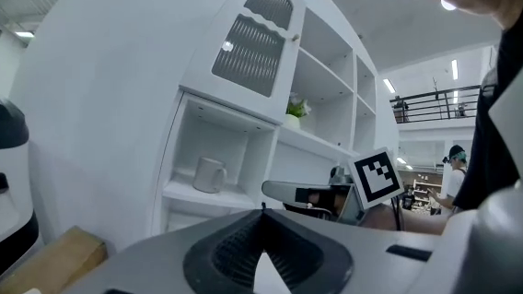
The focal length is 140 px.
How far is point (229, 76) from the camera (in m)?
0.349
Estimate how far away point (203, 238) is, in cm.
6.3
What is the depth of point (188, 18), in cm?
50.9
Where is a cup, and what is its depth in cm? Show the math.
Pixel: (211, 173)
Endpoints: (195, 172), (224, 179)
Apparent size = √((224 − 195)² + (179 − 172)²) = 30 px
True size ≈ 8.6 cm
Depth = focal length × true size ÷ apparent size = 140 × 8.6 ÷ 30 = 40.1 cm
